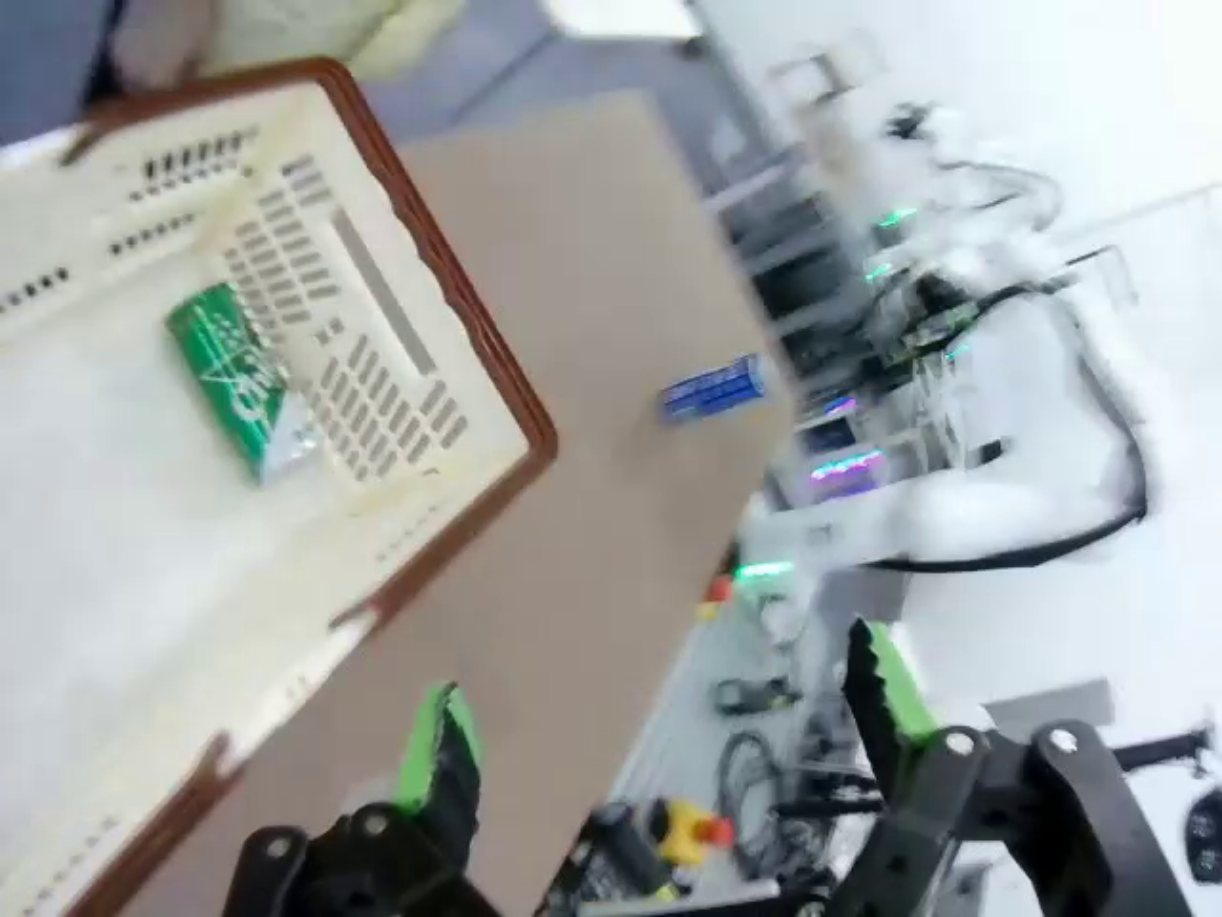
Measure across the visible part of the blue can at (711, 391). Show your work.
Real size: about 12.4 cm
Edges: (664, 410), (760, 373)
Size in pixels = sqrt((760 - 664)^2 + (410 - 373)^2) = 103 px
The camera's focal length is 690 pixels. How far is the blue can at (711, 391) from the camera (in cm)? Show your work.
Distance from the camera = focal length * real size / size in pixels = 690 * 12.4 / 103 = 83.1 cm
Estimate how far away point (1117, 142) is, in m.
2.808
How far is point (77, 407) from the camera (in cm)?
33.1
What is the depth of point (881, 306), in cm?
240.3
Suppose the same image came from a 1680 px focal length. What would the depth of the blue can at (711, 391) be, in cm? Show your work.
Distance from the camera = focal length * real size / size in pixels = 1680 * 12.4 / 103 = 202.3 cm
